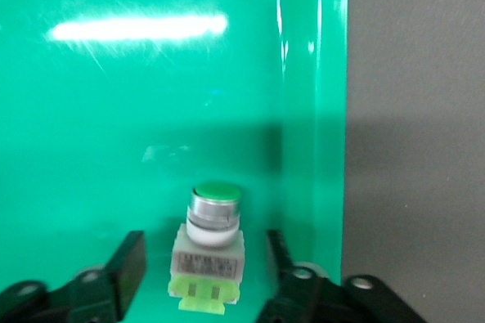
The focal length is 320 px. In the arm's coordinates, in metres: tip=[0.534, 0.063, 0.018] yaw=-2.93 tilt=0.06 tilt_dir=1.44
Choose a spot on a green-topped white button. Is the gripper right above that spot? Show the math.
Green-topped white button: pixel (211, 226)
Spot straight below the gripper: (205, 259)
Offset right in the image ≈ 0.003 m
Offset up in the image ≈ 0.020 m
Image right, in the arm's axes = (cos(yaw), sin(yaw)) = (cos(-2.93), sin(-2.93)) = (-0.978, -0.210)
Image up, in the arm's axes = (-sin(yaw), cos(yaw)) = (0.210, -0.978)
Move = offset right * image right + offset up * image up = 0.003 * (-0.978, -0.210) + 0.020 * (0.210, -0.978) = (0.001, -0.020) m
Goal = tip + move = (0.534, 0.063) + (0.001, -0.020) = (0.535, 0.043) m
Length of the move = sqrt(0.001^2 + (-0.020)^2) = 0.02002 m
Lined up (within 0.02 m)? 0.02002 >= 0.02, so no
